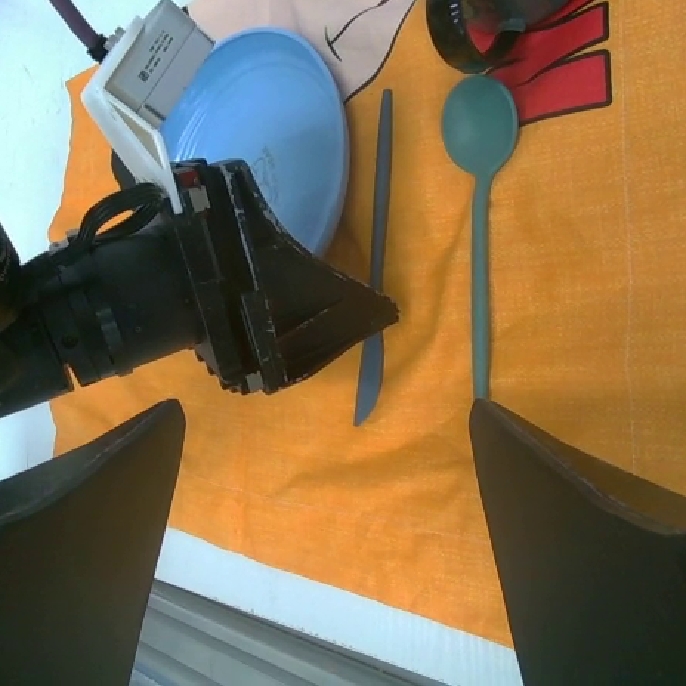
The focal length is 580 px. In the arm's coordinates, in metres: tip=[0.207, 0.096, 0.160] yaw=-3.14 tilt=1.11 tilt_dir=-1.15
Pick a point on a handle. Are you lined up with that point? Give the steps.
Handle: pixel (386, 127)
Where the gripper would land if lowered straight down: (532, 396)
Error right in the picture ≈ -0.075 m
Error up in the picture ≈ 0.147 m
Picture right, in the arm's axes = (cos(yaw), sin(yaw)) = (cos(-3.14), sin(-3.14)) = (-1.000, -0.002)
Picture up, in the arm's axes = (-sin(yaw), cos(yaw)) = (0.002, -1.000)
Move = error right · picture right + error up · picture up = -0.075 · (-1.000, -0.002) + 0.147 · (0.002, -1.000) = (0.075, -0.147) m
Goal = tip + move = (0.207, 0.096) + (0.075, -0.147) = (0.282, -0.051) m
Length of the move = √(0.075² + (-0.147)²) = 0.165 m
Lined up (within 0.02 m)? 0.165 ≥ 0.02, so no
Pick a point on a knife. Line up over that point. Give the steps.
Knife: pixel (373, 354)
Where the gripper would land if lowered straight down: (532, 396)
Error right in the picture ≈ -0.088 m
Error up in the picture ≈ 0.022 m
Picture right, in the arm's axes = (cos(yaw), sin(yaw)) = (cos(-3.14), sin(-3.14)) = (-1.000, -0.002)
Picture up, in the arm's axes = (-sin(yaw), cos(yaw)) = (0.002, -1.000)
Move = error right · picture right + error up · picture up = -0.088 · (-1.000, -0.002) + 0.022 · (0.002, -1.000) = (0.088, -0.022) m
Goal = tip + move = (0.207, 0.096) + (0.088, -0.022) = (0.295, 0.074) m
Length of the move = √(0.088² + (-0.022)²) = 0.091 m
Already lined up (within 0.02 m)? 0.091 ≥ 0.02, so no
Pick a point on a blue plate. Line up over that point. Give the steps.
Blue plate: pixel (260, 102)
Where the gripper would land if lowered straight down: (532, 396)
Error right in the picture ≈ -0.176 m
Error up in the picture ≈ 0.193 m
Picture right, in the arm's axes = (cos(yaw), sin(yaw)) = (cos(-3.14), sin(-3.14)) = (-1.000, -0.002)
Picture up, in the arm's axes = (-sin(yaw), cos(yaw)) = (0.002, -1.000)
Move = error right · picture right + error up · picture up = -0.176 · (-1.000, -0.002) + 0.193 · (0.002, -1.000) = (0.176, -0.193) m
Goal = tip + move = (0.207, 0.096) + (0.176, -0.193) = (0.383, -0.097) m
Length of the move = √(0.176² + (-0.193)²) = 0.261 m
Already lined up (within 0.02 m)? 0.261 ≥ 0.02, so no
